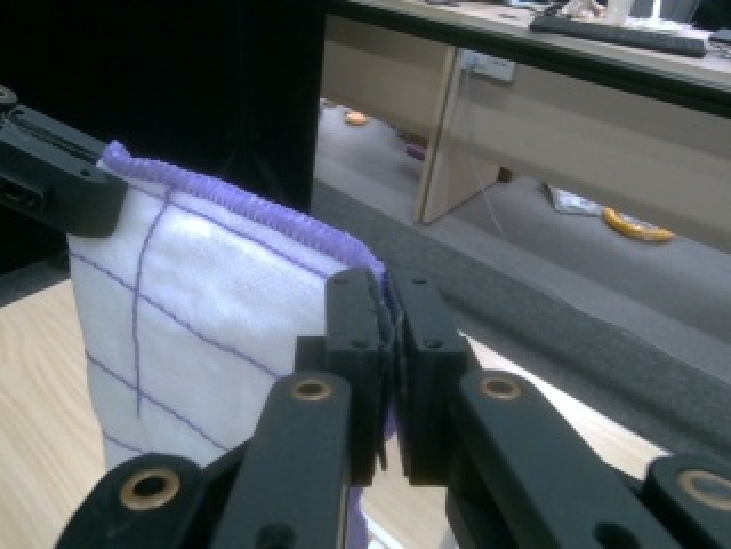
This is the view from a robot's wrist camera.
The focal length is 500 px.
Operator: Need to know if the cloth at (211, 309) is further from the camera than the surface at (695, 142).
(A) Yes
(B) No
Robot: B
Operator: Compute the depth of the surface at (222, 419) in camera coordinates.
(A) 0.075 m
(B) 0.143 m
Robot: B
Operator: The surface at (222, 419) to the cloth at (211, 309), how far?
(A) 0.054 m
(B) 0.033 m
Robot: B
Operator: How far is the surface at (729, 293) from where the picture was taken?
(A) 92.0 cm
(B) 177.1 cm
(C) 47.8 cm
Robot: B
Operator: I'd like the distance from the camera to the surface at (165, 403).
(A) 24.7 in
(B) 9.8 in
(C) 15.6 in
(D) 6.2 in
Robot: D
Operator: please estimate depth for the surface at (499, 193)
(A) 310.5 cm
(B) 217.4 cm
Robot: B
